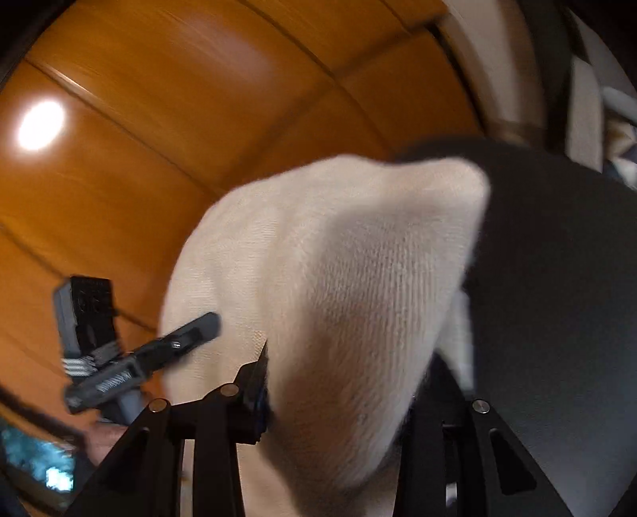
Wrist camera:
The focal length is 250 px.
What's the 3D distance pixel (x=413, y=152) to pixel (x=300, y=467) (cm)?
Looks like 41.5 centimeters.

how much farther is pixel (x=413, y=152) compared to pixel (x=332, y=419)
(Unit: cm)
Just about 26.0 centimeters.

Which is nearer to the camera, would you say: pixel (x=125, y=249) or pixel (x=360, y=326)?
Looks like pixel (x=360, y=326).

